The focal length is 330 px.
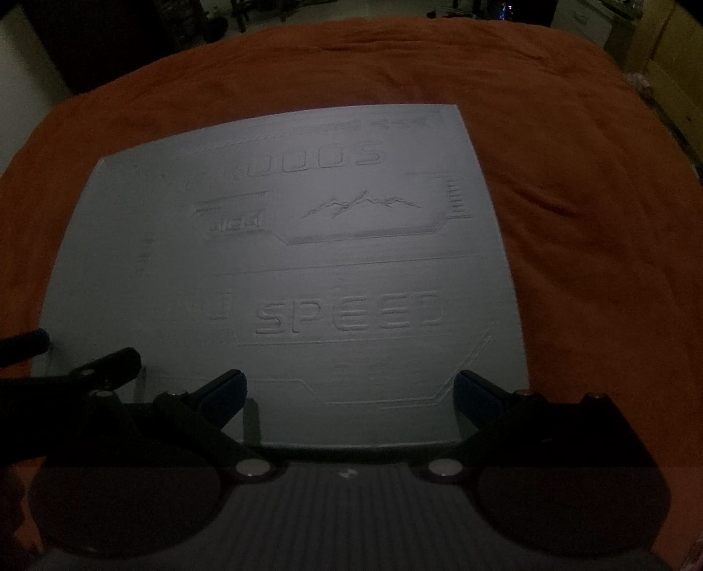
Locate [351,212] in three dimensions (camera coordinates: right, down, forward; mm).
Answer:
(-3, -45, 166)

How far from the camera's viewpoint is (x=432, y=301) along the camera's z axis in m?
0.146

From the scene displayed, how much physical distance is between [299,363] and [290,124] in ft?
0.562

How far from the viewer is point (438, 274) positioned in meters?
0.152

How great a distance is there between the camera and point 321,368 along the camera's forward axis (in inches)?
5.31

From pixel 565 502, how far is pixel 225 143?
25.8cm

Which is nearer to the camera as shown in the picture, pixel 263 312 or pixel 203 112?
pixel 263 312

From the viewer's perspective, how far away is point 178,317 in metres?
0.148

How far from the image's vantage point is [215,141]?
0.676ft

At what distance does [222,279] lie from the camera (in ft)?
0.504

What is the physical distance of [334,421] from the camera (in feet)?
0.421

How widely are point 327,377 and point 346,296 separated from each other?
0.122 ft

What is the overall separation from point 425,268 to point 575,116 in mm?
473

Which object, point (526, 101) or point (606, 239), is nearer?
point (606, 239)

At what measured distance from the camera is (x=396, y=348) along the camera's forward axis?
0.137 m

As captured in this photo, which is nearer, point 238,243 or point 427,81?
point 238,243

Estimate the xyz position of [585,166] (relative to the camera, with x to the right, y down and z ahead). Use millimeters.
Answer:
(307, -179, 333)

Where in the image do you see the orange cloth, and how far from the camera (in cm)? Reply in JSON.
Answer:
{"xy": [592, 219], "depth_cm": 29.9}
